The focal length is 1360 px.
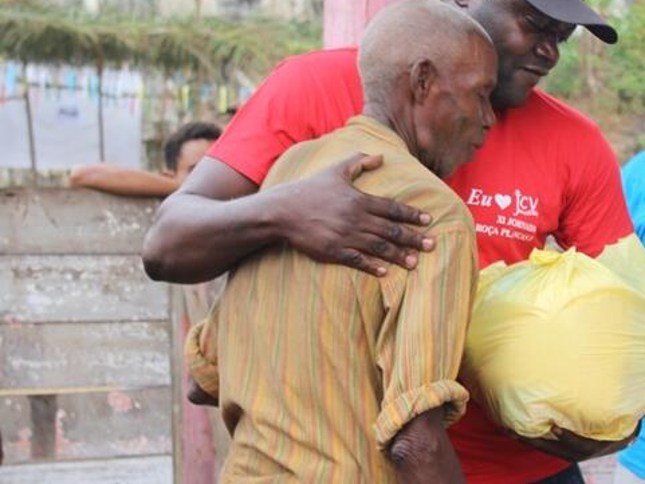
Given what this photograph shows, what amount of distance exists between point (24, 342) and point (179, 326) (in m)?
0.55

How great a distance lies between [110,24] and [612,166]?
14.2 meters

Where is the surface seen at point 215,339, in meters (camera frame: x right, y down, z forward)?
(-0.18, 0.17, 2.33)

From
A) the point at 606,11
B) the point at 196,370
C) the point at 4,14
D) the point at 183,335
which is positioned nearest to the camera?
the point at 196,370

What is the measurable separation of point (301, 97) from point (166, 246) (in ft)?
1.31

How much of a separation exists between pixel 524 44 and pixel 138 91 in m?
14.7

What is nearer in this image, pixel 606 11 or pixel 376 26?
pixel 376 26

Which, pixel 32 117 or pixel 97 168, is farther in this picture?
pixel 32 117

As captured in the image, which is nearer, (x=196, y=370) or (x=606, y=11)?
(x=196, y=370)

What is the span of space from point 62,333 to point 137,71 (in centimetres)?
1202

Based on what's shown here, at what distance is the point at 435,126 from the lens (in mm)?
2163

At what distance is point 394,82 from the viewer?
2.16 meters

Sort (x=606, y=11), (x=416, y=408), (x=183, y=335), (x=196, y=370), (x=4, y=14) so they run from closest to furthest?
1. (x=416, y=408)
2. (x=196, y=370)
3. (x=183, y=335)
4. (x=4, y=14)
5. (x=606, y=11)

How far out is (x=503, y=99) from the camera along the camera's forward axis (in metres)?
2.57

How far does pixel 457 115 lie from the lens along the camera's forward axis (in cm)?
215

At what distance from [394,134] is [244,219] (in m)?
0.28

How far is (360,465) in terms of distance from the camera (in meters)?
2.01

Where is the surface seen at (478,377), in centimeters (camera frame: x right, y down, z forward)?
(26, 23, 227)

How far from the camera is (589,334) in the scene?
2.18m

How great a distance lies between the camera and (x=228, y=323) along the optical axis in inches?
84.9

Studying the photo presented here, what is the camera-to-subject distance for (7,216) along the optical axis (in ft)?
16.3

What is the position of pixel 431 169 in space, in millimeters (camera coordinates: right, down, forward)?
(178, -119, 2223)

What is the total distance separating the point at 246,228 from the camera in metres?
2.10
